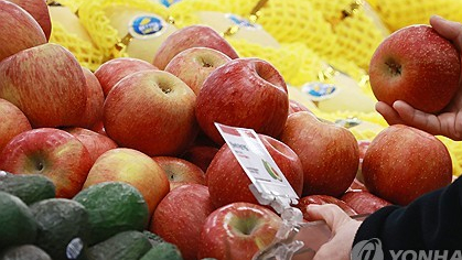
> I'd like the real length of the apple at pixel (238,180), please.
~9cm
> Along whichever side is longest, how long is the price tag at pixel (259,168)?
~10cm
